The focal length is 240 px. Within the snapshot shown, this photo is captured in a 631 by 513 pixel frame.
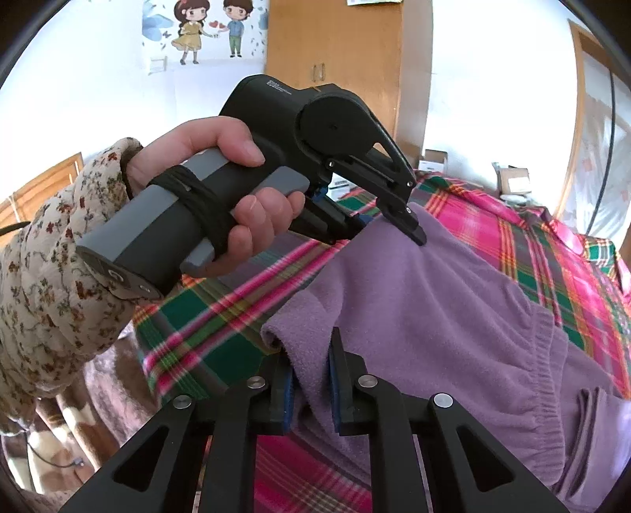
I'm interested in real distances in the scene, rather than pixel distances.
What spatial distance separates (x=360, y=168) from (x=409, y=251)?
0.075 m

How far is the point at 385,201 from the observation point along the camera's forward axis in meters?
0.161

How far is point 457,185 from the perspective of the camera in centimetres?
42.5

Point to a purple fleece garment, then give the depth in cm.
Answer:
(434,315), 14.3 cm

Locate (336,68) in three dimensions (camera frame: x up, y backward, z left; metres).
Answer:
(0.920, -0.814, -0.101)

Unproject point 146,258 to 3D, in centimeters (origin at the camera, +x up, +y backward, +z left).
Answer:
(0.4, -6.6, 5.5)

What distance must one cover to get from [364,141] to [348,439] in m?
0.157

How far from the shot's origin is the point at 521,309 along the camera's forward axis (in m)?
0.145

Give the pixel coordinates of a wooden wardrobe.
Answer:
[338, 55]

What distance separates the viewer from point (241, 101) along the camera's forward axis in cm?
9.9

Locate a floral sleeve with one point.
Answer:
(51,276)

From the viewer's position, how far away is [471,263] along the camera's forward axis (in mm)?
177

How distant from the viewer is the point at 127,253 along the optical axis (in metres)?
0.062

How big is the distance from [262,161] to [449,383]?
0.160 metres

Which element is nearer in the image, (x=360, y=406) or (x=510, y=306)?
(x=360, y=406)

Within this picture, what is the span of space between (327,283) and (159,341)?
0.141m

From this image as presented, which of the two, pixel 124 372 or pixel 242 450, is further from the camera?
pixel 124 372

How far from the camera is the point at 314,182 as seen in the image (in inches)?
5.41

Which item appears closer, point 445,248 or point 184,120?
point 445,248

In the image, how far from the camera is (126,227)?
64 mm
